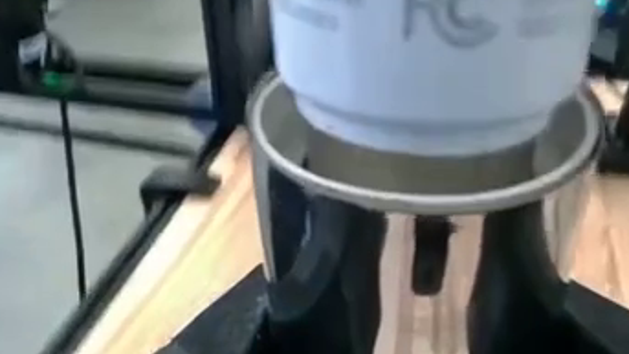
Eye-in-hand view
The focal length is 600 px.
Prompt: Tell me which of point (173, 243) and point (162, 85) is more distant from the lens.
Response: Point (162, 85)

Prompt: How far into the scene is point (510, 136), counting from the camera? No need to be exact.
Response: 6 cm

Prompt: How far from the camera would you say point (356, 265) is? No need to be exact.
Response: 7 cm

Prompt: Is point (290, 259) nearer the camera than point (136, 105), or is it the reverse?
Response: Point (290, 259)

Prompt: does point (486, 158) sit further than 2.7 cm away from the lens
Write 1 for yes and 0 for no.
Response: 1

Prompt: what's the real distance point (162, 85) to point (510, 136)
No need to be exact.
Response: 56 cm

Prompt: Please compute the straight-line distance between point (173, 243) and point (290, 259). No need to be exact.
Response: 36 cm

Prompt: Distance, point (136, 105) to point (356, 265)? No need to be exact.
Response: 54 cm

